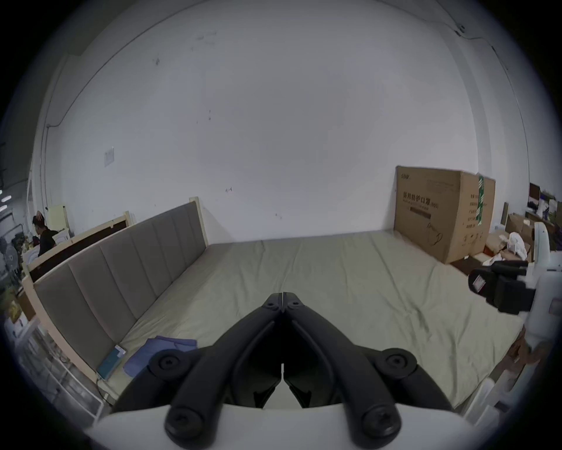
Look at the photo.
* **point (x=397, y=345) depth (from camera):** 32 centimeters
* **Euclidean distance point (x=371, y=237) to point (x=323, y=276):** 57 centimeters
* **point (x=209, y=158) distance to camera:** 105 centimeters
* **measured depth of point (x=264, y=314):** 8 centimeters
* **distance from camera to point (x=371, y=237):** 105 centimeters
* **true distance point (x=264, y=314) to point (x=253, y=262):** 84 centimeters
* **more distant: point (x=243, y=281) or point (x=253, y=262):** point (x=253, y=262)
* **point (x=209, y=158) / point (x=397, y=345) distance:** 138 centimeters
